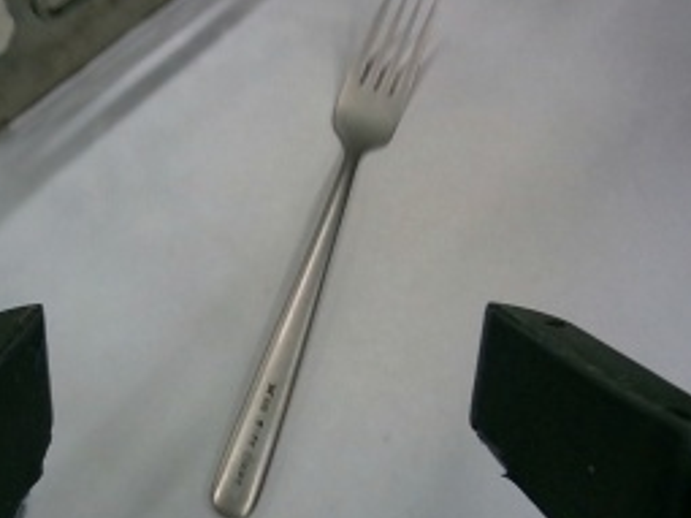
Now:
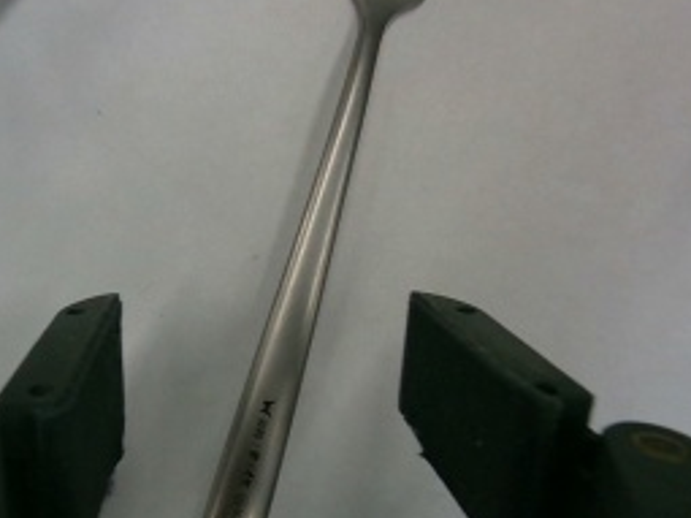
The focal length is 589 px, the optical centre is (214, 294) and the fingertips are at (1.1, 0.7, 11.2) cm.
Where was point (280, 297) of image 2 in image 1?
[284, 315]
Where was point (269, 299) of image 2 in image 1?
[275, 317]
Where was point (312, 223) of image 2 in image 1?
[309, 271]
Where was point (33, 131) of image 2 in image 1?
[122, 198]
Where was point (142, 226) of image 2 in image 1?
[189, 263]
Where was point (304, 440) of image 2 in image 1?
[298, 418]
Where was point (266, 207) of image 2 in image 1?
[276, 258]
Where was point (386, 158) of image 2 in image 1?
[361, 237]
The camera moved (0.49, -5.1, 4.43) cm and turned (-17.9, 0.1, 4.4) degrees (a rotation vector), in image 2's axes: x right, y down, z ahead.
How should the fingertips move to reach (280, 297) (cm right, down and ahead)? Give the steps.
Same point in image 1: (284, 315)
Lens distortion: small
Without the rotation = (284, 315) rotated by (17.9, -0.1, -4.4) degrees = (280, 121)
Disparity in y = 121 - 297 = -176 px
Pixels from centre = 121 - 294 = -173 px
Depth = (focal length * move down - pixels from centre * move ahead) / disparity = (589 * (-5.1) - (-173) * 4.43) / (-176) = (-3003.9 - (-766.39)) / (-176) = -2237.51 / (-176) = 12.7 cm
Right of the camera = (x - centre x) * depth / focal length = (280 - 214) * 12.7 / 589 = 1.4 cm
Down from the camera = (y - centre y) * depth / focal length = (297 - 294) * 12.7 / 589 = 0.1 cm
Offset = (right, down, depth) - fingertips = (1.4, 0.1, 12.7) - (1.1, 0.7, 11.2) = (0.3, -0.6, 1.5) cm
If I closed now, would that point be between the fingertips? no
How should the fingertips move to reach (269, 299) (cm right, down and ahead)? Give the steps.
Same point in image 1: (275, 317)
Lens distortion: small
Without the rotation = (275, 317) rotated by (17.9, -0.1, -4.4) degrees = (271, 124)
Disparity in y = 124 - 299 = -175 px
Pixels from centre = 124 - 294 = -170 px
Depth = (focal length * move down - pixels from centre * move ahead) / disparity = (589 * (-5.1) - (-170) * 4.43) / (-175) = (-3003.9 - (-753.1)) / (-175) = -2250.8 / (-175) = 12.9 cm
Right of the camera = (x - centre x) * depth / focal length = (269 - 214) * 12.9 / 589 = 1.2 cm
Down from the camera = (y - centre y) * depth / focal length = (299 - 294) * 12.9 / 589 = 0.1 cm
Offset = (right, down, depth) - fingertips = (1.2, 0.1, 12.9) - (1.1, 0.7, 11.2) = (0.1, -0.6, 1.7) cm
If I closed now, would that point be between the fingertips? no
